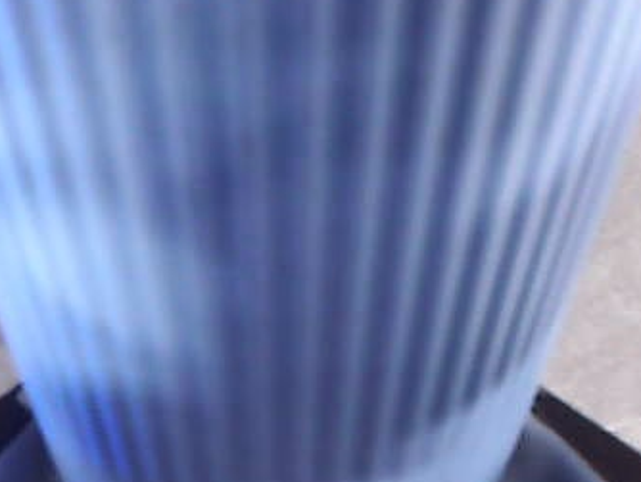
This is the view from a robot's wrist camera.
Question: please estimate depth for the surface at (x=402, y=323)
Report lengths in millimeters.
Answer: 68 millimeters

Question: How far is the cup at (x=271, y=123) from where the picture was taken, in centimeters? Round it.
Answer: 5 centimeters

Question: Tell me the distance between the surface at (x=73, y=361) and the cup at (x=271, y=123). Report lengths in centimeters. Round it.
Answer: 3 centimeters

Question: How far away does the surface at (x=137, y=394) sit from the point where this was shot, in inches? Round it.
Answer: 3 inches

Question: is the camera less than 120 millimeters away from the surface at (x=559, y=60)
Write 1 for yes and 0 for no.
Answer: 1

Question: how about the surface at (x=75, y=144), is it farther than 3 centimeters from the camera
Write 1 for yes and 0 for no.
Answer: 1

